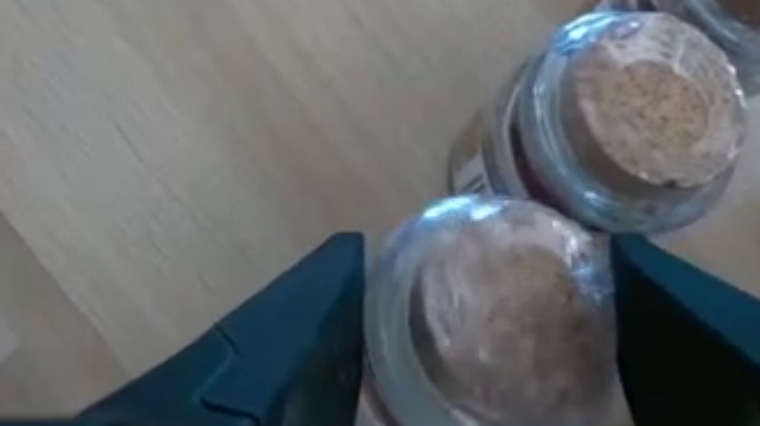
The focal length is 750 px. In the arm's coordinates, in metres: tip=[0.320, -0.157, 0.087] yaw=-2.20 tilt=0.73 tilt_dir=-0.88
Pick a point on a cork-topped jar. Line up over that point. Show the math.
Cork-topped jar: at (503, 323)
Where the gripper would land: (492, 263)
Error right in the picture ≈ -0.004 m
Error up in the picture ≈ -0.010 m
Picture right, in the arm's axes = (cos(yaw), sin(yaw)) = (cos(-2.20), sin(-2.20)) = (-0.589, -0.808)
Picture up, in the arm's axes = (-sin(yaw), cos(yaw)) = (0.808, -0.589)
Move = error right × picture right + error up × picture up = -0.004 × (-0.589, -0.808) + (-0.010) × (0.808, -0.589) = (-0.006, 0.009) m
Target = tip + move = (0.320, -0.157) + (-0.006, 0.009) = (0.314, -0.148) m
Distance to move = √((-0.006)² + 0.009²) = 0.011 m
Lined up already (within 0.02 m)? 0.011 < 0.02, so yes
